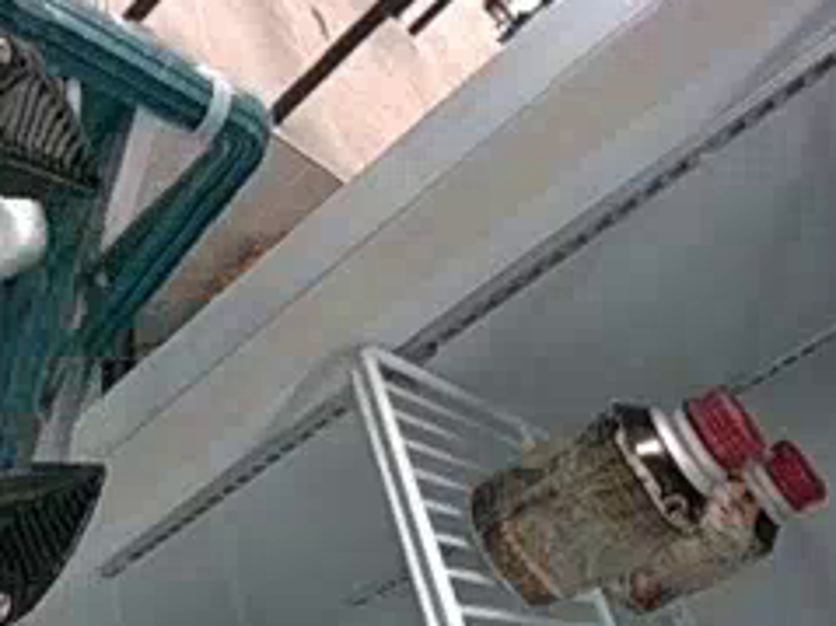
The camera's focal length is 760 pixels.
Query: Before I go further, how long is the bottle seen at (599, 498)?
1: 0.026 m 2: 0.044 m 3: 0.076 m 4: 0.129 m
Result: 4
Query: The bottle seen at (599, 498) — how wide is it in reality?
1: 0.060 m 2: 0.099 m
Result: 1
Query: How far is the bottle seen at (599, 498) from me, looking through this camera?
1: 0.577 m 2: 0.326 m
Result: 2
